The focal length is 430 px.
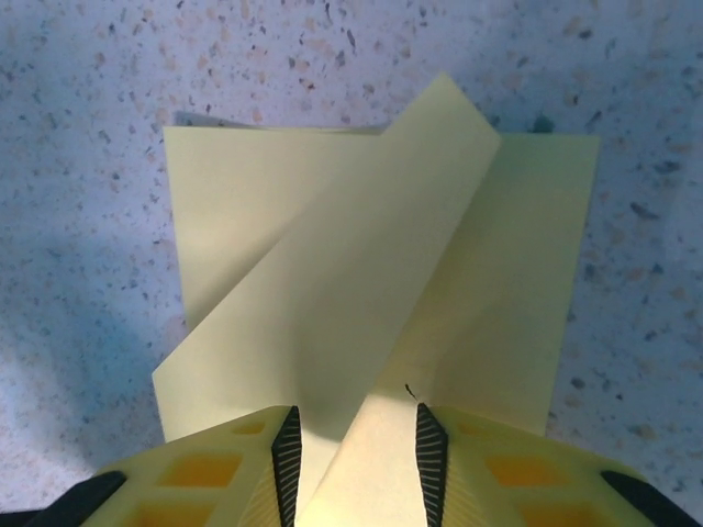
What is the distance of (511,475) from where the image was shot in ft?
0.217

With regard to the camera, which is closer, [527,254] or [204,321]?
[527,254]

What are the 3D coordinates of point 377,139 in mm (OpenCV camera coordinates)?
(5, -25, 83)

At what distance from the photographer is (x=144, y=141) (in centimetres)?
11.1

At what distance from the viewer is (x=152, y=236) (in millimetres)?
120

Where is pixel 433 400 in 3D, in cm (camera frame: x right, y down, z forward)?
(1.7, 2.9, 9.3)

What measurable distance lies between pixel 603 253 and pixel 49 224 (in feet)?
0.513

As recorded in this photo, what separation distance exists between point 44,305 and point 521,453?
0.535 ft

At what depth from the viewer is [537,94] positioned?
0.233 ft

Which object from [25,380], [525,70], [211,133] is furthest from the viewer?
[25,380]

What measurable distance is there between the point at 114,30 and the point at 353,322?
3.66 inches

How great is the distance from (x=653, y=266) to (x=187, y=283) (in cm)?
10.7

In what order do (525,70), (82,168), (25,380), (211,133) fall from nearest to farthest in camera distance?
(525,70) → (211,133) → (82,168) → (25,380)

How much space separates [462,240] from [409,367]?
0.030 m

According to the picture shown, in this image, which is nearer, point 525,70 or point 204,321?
point 525,70

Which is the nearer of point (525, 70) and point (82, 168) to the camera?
point (525, 70)

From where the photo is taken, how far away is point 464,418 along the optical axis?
0.078m

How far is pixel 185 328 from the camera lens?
124mm

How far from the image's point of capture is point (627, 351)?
0.076 m

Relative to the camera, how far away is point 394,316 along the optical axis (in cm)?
8.7

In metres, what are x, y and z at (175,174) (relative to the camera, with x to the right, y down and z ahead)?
(-0.045, -0.024, 0.109)

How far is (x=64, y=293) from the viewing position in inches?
5.75

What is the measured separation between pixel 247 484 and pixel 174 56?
0.306 feet
